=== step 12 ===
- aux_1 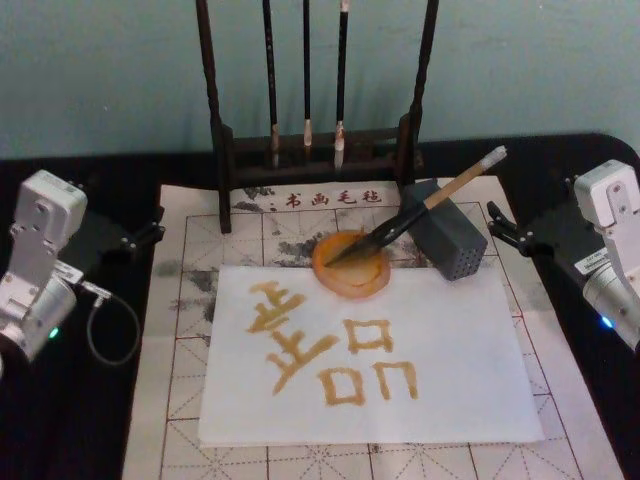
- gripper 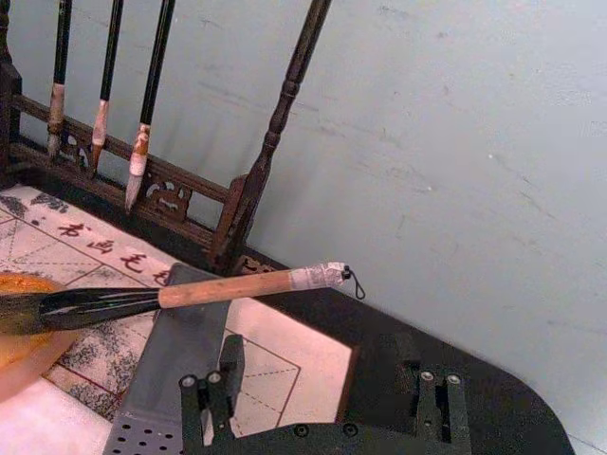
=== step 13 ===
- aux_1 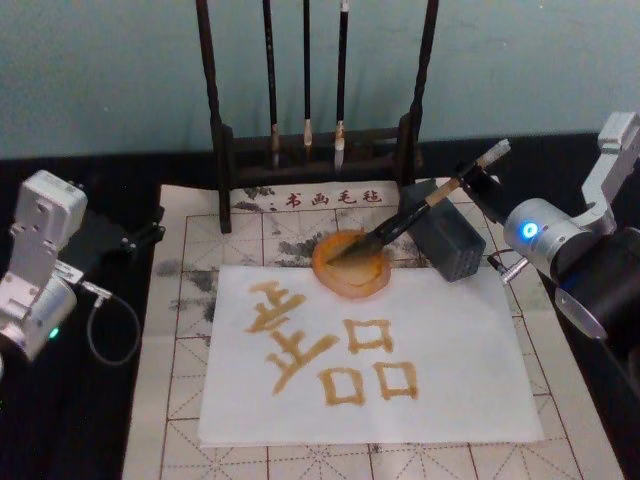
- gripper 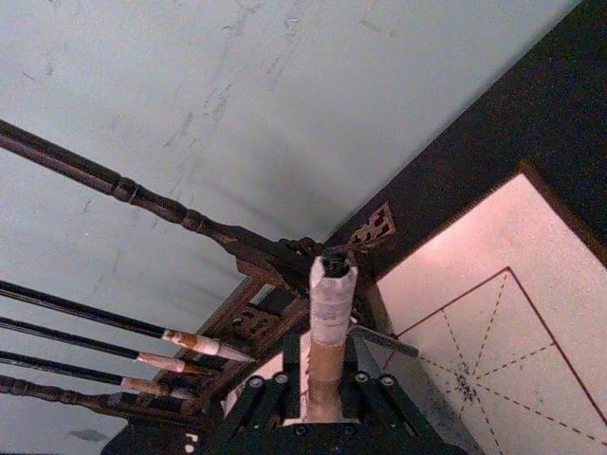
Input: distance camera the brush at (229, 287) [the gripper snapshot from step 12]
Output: 0.221 m.
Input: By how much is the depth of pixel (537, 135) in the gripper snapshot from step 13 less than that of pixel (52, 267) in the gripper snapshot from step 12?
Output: 0.073 m.
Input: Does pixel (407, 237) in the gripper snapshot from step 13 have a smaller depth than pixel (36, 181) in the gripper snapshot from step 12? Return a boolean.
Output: True
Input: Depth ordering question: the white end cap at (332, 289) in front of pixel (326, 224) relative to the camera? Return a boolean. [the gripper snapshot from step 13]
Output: True
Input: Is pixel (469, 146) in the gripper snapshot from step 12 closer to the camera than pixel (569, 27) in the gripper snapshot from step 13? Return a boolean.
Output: False
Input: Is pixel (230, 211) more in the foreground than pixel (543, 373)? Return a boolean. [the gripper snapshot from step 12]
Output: True
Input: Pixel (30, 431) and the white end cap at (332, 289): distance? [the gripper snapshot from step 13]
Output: 0.884 m.
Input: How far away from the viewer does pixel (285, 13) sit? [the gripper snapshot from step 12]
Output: 0.364 m.
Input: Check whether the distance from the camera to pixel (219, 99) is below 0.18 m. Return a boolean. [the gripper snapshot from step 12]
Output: False
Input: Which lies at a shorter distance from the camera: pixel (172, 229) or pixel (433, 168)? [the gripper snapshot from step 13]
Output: Pixel (433, 168).
